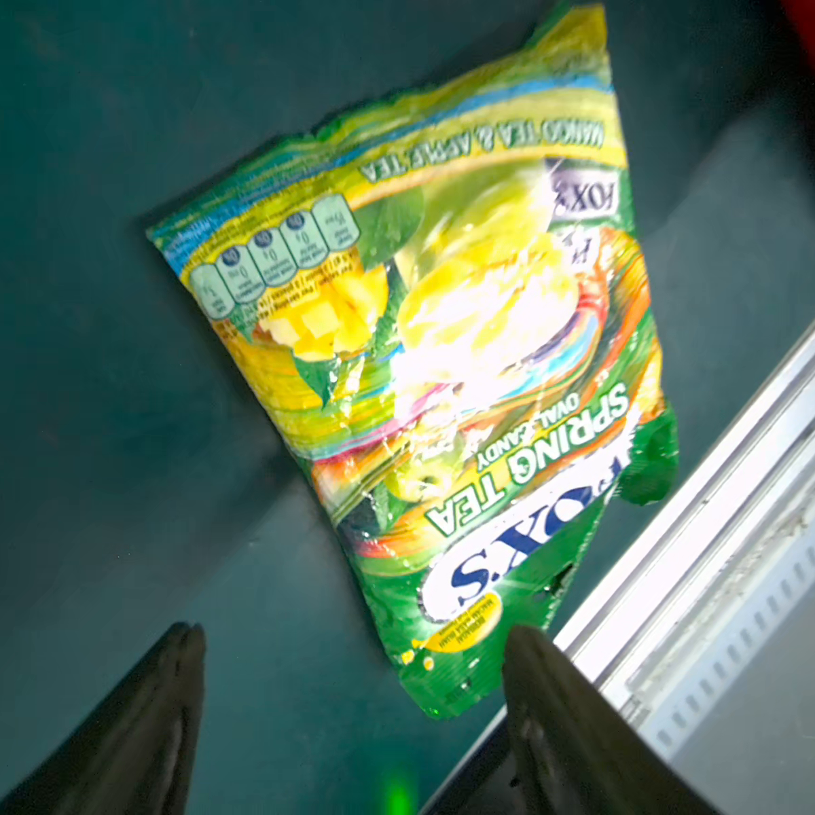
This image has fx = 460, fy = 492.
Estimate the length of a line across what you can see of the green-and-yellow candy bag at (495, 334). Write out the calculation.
True size ≈ 14.2 cm
Opposite edges: (367, 107), (599, 518)
Size in pixels = √((599 − 367)² + (518 − 107)²) = 472 px
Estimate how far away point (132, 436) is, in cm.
12.6
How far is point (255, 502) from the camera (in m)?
0.142
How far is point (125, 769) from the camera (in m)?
0.066
